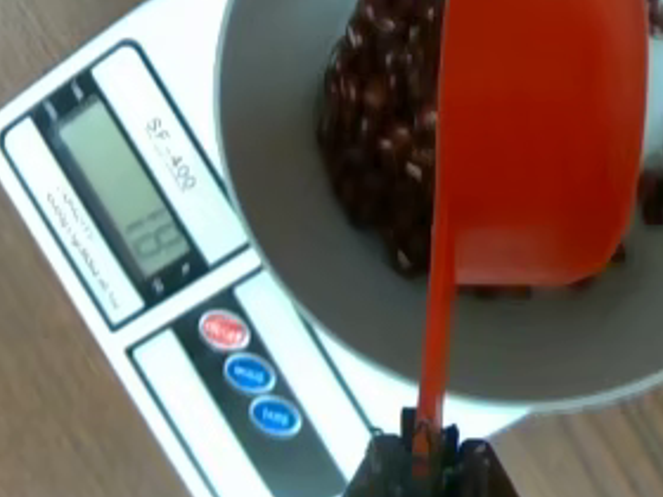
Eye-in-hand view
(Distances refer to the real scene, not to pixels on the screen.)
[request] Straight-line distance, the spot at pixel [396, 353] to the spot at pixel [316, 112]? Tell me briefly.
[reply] About 5.8 cm apart.
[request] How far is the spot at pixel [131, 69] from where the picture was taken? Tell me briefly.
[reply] Roughly 22.5 cm.
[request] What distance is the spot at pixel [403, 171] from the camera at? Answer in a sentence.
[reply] Its depth is about 17.8 cm.
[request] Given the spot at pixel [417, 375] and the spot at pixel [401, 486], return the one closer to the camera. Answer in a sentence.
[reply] The spot at pixel [401, 486] is closer to the camera.
